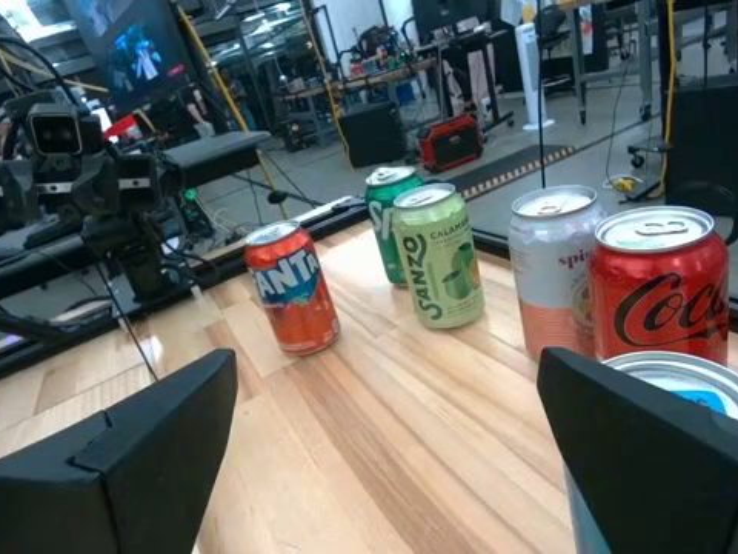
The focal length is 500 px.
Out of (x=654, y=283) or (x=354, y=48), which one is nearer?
(x=654, y=283)

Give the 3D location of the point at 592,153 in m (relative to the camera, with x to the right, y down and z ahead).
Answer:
(1.510, -0.837, 3.434)

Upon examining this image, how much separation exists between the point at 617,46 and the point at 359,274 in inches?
210.33

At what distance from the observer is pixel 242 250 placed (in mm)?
801

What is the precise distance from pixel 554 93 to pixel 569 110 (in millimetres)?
690

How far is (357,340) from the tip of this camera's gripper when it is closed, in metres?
0.381

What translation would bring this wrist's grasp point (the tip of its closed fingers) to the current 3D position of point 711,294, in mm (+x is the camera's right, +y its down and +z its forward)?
(162, -10, 141)

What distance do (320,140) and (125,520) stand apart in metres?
5.681

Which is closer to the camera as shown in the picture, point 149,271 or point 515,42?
point 149,271

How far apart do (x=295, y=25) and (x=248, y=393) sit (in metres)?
5.110

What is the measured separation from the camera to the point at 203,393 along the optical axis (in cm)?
8.6

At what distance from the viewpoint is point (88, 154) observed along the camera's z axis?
1.743 ft

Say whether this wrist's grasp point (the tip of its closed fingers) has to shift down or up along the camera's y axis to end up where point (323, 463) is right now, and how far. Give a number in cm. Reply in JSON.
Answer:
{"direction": "down", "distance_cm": 11.2}

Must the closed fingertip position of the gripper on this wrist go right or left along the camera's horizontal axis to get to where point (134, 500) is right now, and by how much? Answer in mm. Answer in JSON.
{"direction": "left", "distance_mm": 37}

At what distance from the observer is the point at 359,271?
642 mm

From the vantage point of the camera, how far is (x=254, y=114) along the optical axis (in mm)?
4960

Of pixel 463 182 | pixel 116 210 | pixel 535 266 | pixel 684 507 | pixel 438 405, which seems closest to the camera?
pixel 684 507

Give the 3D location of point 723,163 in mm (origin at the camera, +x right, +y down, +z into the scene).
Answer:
(1412, -451, 2039)

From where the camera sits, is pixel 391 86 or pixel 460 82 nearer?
pixel 460 82

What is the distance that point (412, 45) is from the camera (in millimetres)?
4778

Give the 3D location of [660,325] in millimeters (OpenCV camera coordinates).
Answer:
(149, 25, 260)

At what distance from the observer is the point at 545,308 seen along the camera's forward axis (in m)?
0.351

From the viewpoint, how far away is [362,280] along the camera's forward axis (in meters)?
0.614

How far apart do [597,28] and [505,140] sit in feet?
4.184

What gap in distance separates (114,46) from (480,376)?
131.4 cm

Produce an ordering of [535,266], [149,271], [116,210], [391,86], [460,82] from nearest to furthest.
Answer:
[535,266], [116,210], [149,271], [460,82], [391,86]

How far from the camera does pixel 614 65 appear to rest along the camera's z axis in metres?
4.836
